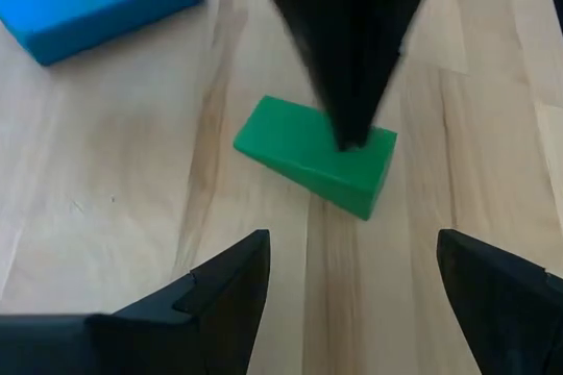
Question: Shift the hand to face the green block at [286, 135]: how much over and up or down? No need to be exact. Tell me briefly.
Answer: 1in to the left and 1in up.

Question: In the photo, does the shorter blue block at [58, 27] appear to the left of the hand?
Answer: Yes

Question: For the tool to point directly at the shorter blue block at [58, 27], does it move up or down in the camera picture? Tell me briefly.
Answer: It has to go up to point at the shorter blue block at [58, 27].

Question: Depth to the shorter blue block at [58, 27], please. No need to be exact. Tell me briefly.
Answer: 5in, roughly.

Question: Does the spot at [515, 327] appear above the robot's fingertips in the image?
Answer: No.

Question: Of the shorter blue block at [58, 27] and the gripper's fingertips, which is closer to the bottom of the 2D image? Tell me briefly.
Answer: The gripper's fingertips are nearer the bottom of the 2D image than the shorter blue block at [58, 27].

